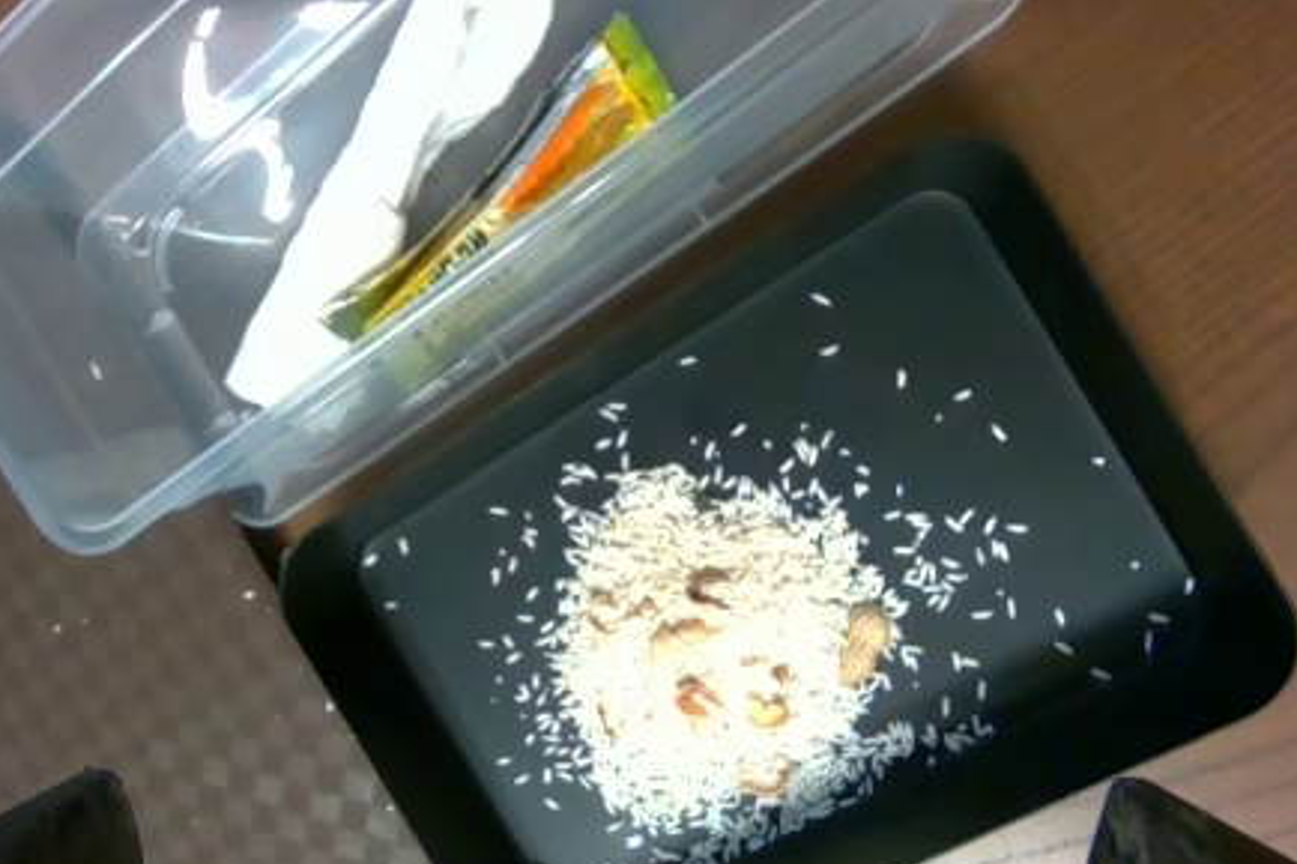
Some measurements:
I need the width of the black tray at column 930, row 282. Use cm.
Around 19.8 cm.
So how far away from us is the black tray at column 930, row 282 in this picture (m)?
Around 0.306 m.
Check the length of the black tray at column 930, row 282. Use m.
Around 0.284 m.
